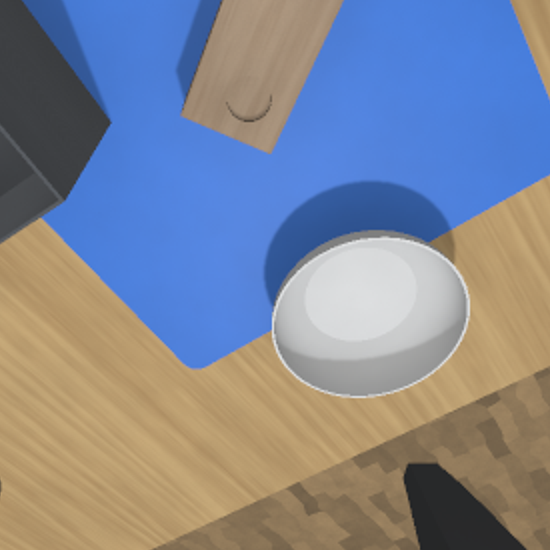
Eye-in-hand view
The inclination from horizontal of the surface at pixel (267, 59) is 0°.
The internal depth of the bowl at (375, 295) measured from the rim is 0.034 m.
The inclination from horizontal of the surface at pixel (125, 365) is 0°.
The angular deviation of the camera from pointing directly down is 31°.
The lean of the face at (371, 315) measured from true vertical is 90°.
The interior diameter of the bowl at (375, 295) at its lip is 0.121 m.
